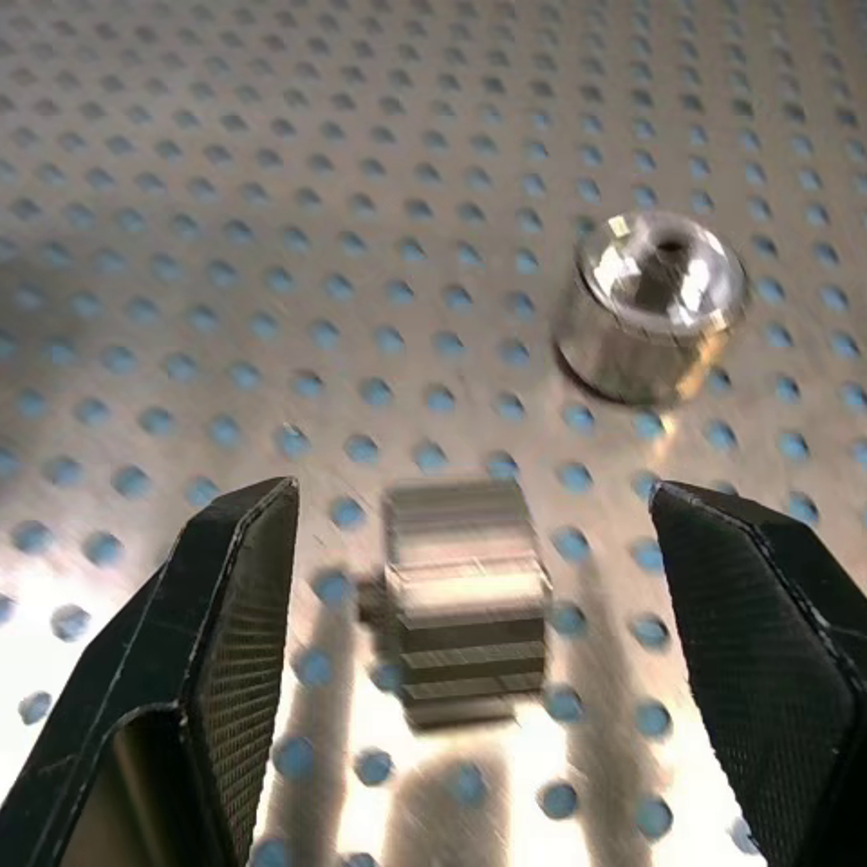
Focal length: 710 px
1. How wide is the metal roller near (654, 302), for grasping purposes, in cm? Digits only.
3.2
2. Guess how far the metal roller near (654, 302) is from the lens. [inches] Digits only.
5.7
